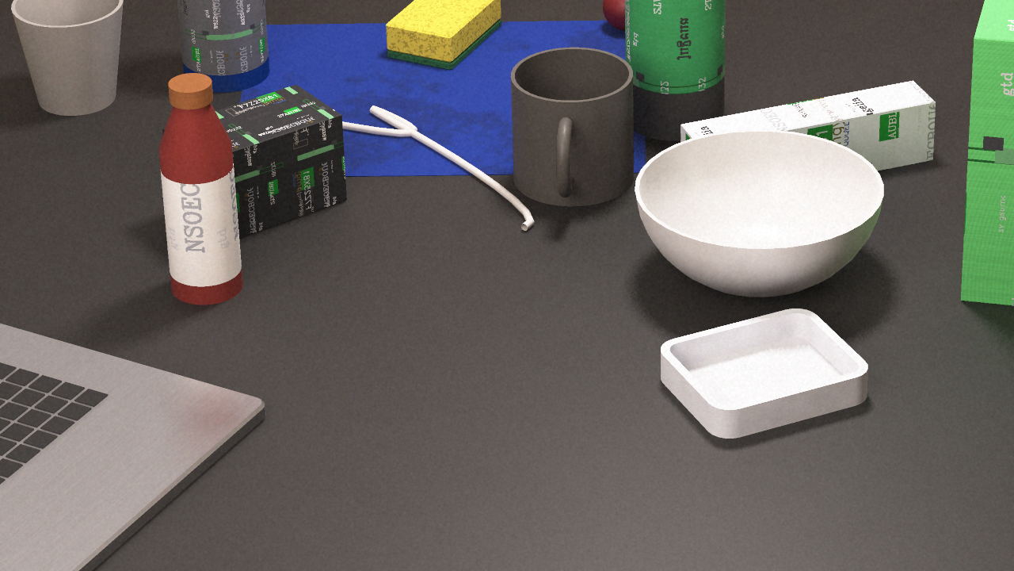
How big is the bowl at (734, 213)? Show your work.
Actual size: about 16.6 cm
Edges: (639, 213), (879, 213)
Apparent size = 879 - 639 = 240 px
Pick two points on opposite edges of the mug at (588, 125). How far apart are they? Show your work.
Actual size: about 8.9 cm
Edges: (512, 127), (632, 125)
Apparent size = sqrt((632 - 512)^2 + (127 - 125)^2) = 120 px
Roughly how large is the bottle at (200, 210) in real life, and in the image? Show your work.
Actual size: about 16.8 cm
Edges: (189, 73), (208, 303)
Apparent size = sqrt((208 - 189)^2 + (303 - 73)^2) = 231 px
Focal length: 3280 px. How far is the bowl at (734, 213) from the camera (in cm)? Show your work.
Depth = focal length * actual size / apparent size = 3280 * 16.6 / 240 = 226.9 cm
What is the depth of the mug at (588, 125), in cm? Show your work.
Depth = focal length * actual size / apparent size = 3280 * 8.9 / 120 = 243.3 cm
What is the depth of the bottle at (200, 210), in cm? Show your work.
Depth = focal length * actual size / apparent size = 3280 * 16.8 / 231 = 238.5 cm
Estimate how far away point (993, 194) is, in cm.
224.2
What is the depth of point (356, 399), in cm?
220.1
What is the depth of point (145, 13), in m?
2.728
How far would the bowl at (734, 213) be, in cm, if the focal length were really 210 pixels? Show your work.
Depth = focal length * actual size / apparent size = 210 * 16.6 / 240 = 14.5 cm
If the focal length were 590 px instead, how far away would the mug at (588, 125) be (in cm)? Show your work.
Depth = focal length * actual size / apparent size = 590 * 8.9 / 120 = 43.8 cm
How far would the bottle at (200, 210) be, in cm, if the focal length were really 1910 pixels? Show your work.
Depth = focal length * actual size / apparent size = 1910 * 16.8 / 231 = 138.9 cm
